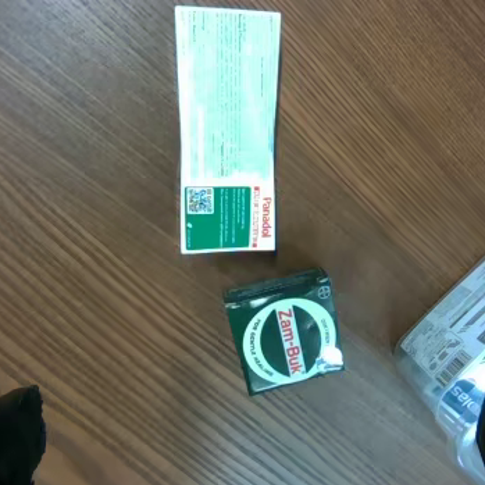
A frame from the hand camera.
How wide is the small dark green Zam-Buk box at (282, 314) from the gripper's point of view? 6.0 cm
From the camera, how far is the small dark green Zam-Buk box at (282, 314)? 25.7 cm
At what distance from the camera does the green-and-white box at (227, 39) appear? 21.5 cm
